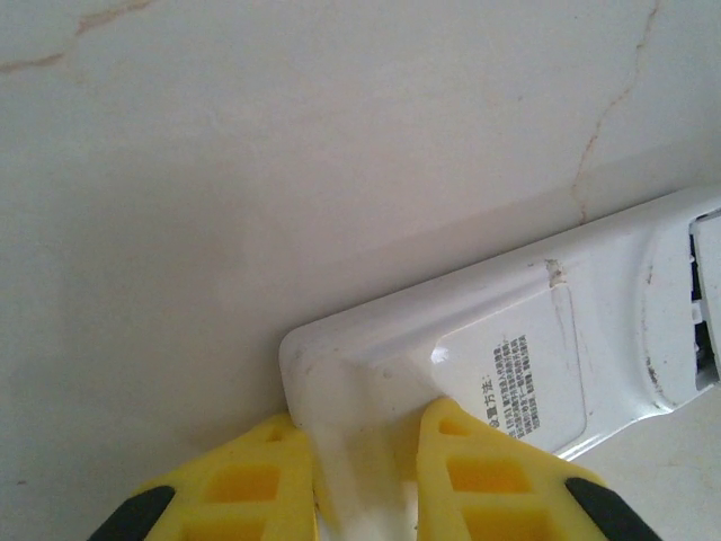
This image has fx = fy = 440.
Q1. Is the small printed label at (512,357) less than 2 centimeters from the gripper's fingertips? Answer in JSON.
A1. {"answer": false}

